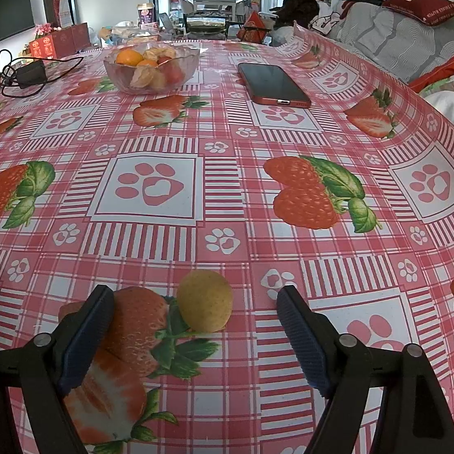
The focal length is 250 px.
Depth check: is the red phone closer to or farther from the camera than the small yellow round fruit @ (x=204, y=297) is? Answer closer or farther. Farther
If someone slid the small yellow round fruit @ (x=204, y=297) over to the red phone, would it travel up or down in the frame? Up
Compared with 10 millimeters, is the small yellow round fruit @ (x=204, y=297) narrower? No
